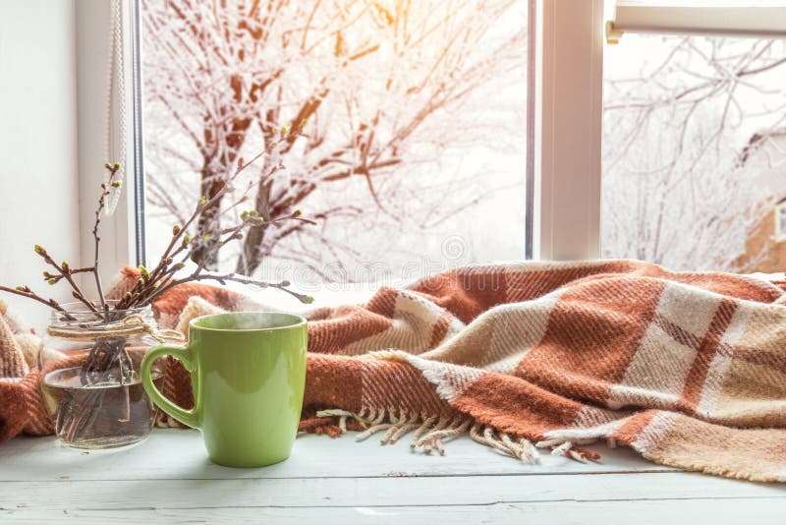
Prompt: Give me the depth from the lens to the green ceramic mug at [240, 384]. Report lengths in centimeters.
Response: approximately 74.9 cm

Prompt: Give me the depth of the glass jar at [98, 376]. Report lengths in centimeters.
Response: approximately 80.0 cm

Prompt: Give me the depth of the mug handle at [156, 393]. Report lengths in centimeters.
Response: approximately 77.3 cm

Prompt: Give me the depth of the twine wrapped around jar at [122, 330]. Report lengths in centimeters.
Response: approximately 79.5 cm

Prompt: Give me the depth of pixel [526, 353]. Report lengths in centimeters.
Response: approximately 92.7 cm

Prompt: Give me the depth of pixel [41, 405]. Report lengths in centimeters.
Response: approximately 81.9 cm

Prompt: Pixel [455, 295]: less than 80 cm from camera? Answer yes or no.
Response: no

